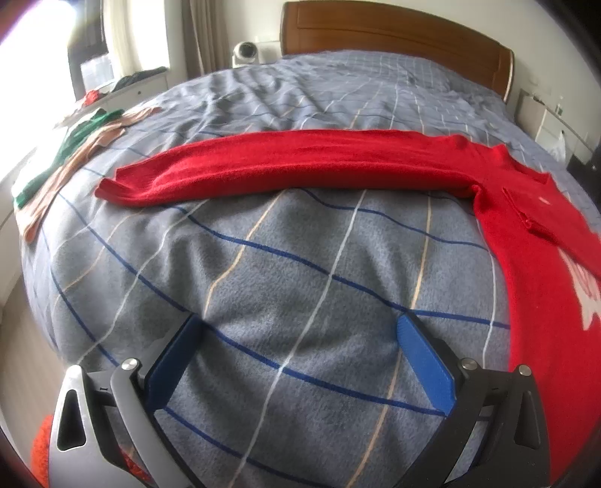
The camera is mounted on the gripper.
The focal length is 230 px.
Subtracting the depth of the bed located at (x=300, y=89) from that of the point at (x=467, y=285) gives -250 mm.
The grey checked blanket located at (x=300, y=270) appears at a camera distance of 112 mm.
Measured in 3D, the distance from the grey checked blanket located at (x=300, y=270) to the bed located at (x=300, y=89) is 383 mm.
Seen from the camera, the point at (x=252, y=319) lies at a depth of 97 mm.
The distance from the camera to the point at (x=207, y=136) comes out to 210 mm.
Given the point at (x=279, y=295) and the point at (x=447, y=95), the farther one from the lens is the point at (x=447, y=95).
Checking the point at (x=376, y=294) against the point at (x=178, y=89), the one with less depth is the point at (x=376, y=294).
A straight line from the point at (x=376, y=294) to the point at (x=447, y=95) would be 1143 mm long.
